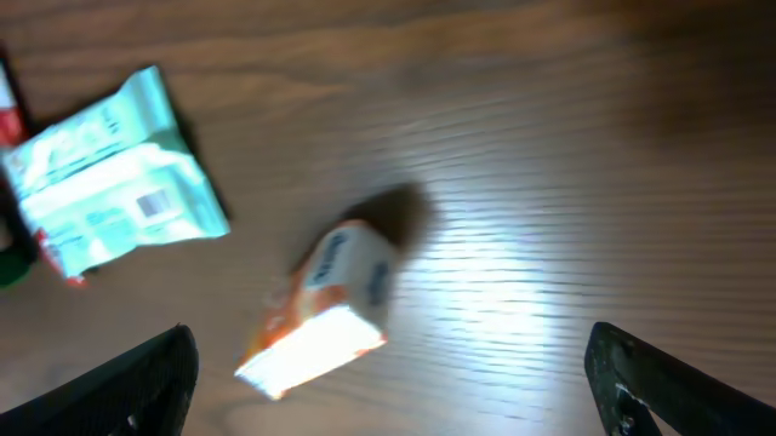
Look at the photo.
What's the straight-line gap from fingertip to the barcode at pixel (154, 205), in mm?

163 mm in a straight line.

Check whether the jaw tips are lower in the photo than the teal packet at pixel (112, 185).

Yes.

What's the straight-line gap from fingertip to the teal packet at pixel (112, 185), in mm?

183 mm in a straight line.

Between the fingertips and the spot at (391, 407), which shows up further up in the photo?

In the photo, the fingertips appear further up.

